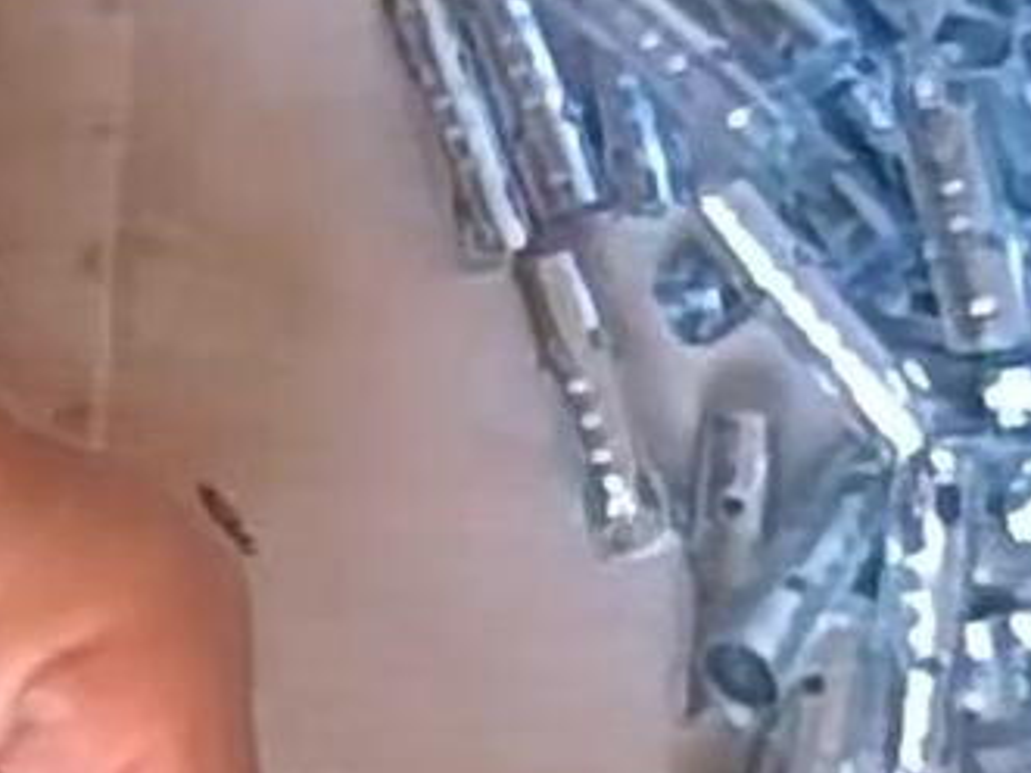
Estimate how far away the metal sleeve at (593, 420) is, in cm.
30.8
